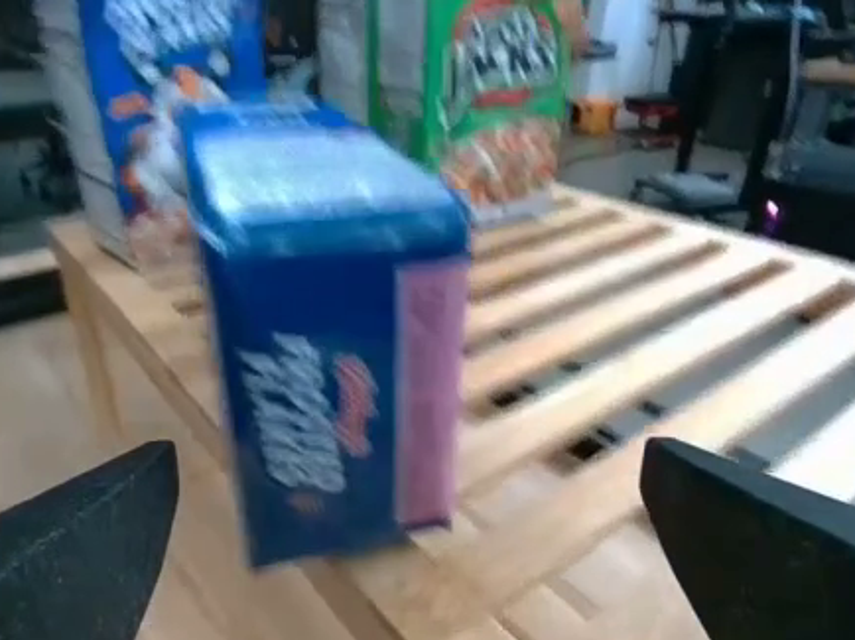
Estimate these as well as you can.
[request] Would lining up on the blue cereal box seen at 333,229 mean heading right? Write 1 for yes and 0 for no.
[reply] 0
